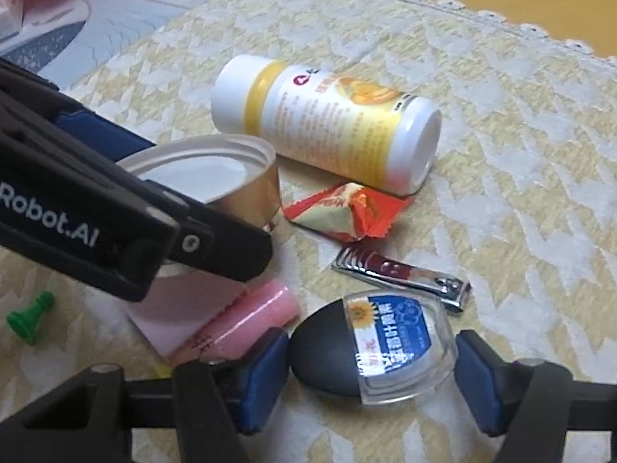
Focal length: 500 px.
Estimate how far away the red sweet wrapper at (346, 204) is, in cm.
21.2
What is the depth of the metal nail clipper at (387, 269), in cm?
20.8
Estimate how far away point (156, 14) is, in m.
0.377
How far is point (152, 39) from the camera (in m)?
0.339
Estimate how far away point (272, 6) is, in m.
0.364
